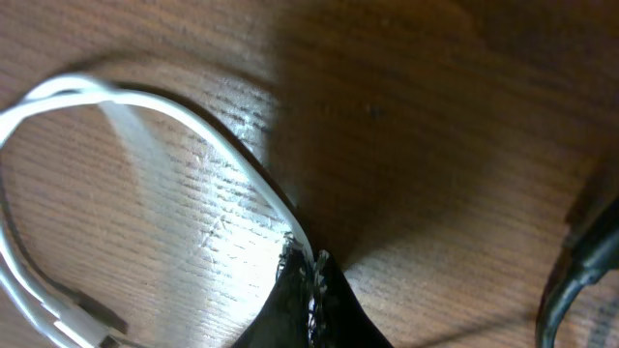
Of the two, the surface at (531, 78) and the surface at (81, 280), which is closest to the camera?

For the surface at (531, 78) versus the surface at (81, 280), closer to the camera is the surface at (531, 78).

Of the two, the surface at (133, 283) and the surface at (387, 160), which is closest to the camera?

For the surface at (133, 283) versus the surface at (387, 160), closer to the camera is the surface at (387, 160).

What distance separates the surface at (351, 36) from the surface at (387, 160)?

The vector from the surface at (351, 36) to the surface at (387, 160) has a length of 0.030 m.

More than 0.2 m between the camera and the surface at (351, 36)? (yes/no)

No.

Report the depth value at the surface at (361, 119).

Relative to the camera, the surface at (361, 119) sits at a depth of 0.075 m.

